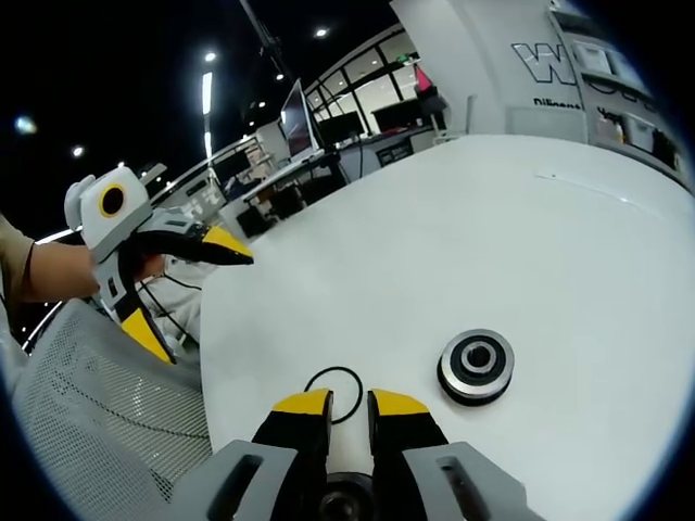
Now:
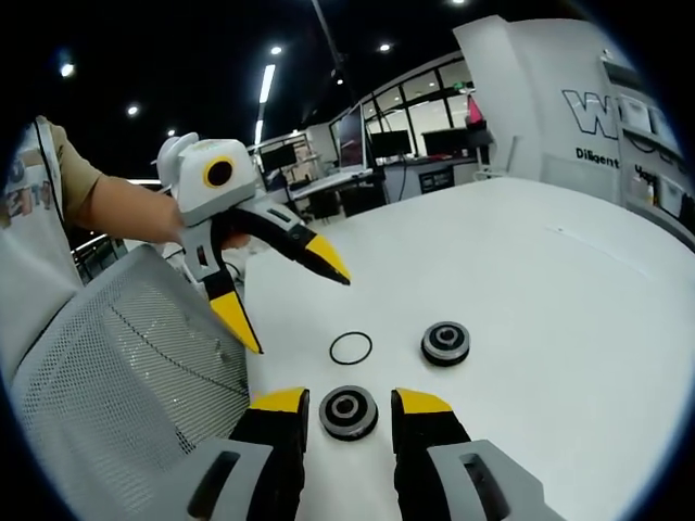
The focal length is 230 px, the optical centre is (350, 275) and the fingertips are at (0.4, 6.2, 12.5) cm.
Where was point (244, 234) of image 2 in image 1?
[157, 256]
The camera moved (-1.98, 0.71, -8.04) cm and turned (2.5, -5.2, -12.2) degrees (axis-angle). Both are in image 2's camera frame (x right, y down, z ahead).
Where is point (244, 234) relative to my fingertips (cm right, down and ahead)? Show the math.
In image 1: (157, 256)
Lens distortion: too large to triangulate
Depth ~ 22.4 cm
Right of the camera ~ -11.2 cm
Down from the camera ~ -4.3 cm
Offset = (right, down, depth) - fingertips = (-11.2, -4.3, 22.4) - (0.4, 6.2, 12.5) = (-11.6, -10.5, 9.9) cm
Would the fingertips close on that exact spot? no
